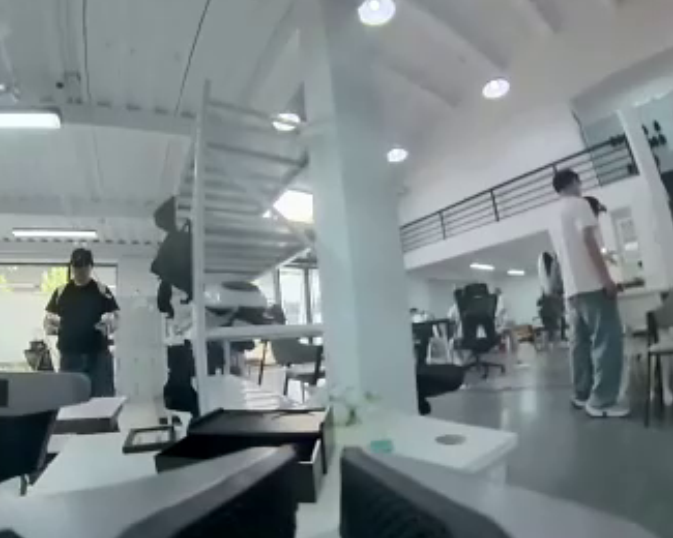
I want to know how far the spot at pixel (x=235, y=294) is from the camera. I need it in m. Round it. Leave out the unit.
1.3
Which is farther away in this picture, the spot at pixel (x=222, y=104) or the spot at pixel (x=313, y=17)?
spot at pixel (x=313, y=17)
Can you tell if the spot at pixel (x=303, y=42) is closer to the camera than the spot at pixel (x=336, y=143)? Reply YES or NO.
NO
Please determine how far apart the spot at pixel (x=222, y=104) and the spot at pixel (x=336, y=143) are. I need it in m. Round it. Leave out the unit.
0.5
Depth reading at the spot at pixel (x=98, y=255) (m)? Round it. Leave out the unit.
4.2
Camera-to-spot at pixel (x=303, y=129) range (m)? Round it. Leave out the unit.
1.3
